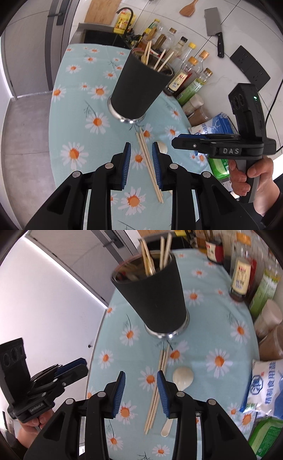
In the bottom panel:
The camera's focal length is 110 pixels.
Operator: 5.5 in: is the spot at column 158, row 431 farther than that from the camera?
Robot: Yes.
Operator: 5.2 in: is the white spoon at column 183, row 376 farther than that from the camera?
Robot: Yes.
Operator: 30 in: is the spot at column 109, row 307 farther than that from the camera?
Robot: No.
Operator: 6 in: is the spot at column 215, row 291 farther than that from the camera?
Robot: Yes.
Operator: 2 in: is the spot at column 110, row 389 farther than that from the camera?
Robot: Yes.
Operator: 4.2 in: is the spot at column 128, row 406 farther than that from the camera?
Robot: Yes.
